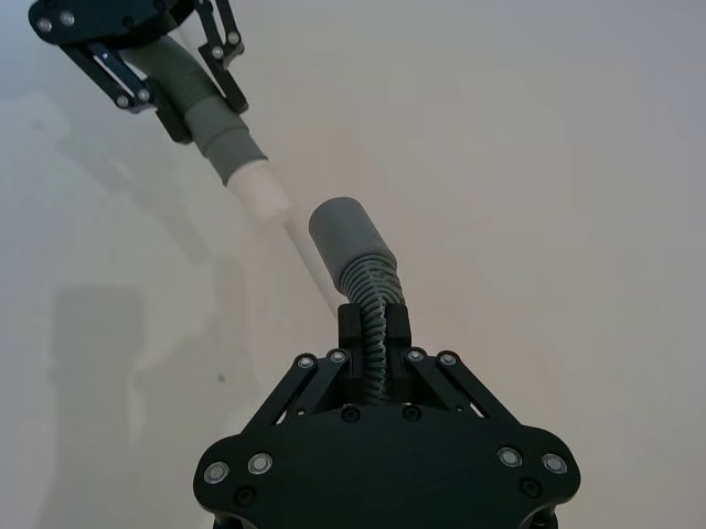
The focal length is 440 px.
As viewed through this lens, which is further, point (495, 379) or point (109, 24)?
point (495, 379)

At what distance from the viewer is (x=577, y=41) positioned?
0.542m

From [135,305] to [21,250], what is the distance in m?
0.079

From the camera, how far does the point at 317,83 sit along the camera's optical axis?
0.475 metres

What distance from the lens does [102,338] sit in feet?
0.934

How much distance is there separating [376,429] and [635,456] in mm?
387

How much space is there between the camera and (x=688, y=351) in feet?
1.375

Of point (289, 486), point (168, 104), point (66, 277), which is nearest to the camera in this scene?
point (289, 486)

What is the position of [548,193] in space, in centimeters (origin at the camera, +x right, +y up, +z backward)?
(20.5, 7.6, -45.7)

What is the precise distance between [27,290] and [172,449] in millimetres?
138

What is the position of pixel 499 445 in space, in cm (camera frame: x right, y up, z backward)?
(3.6, -4.5, -10.7)

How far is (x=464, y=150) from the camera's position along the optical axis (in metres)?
0.465

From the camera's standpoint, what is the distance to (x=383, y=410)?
119 mm

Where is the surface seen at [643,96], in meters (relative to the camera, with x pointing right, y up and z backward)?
(0.354, 0.207, -0.526)

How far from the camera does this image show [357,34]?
49.7cm

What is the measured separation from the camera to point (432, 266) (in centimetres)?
42.8

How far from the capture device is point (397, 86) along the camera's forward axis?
1.586ft

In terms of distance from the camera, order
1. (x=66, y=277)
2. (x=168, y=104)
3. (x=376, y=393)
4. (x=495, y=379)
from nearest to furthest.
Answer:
(x=376, y=393), (x=168, y=104), (x=66, y=277), (x=495, y=379)

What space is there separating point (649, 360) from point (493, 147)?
0.859 feet

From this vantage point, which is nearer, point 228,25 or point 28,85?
point 228,25

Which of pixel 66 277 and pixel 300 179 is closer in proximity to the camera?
pixel 66 277

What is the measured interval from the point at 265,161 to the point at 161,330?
0.175m

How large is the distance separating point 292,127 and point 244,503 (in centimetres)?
41.3
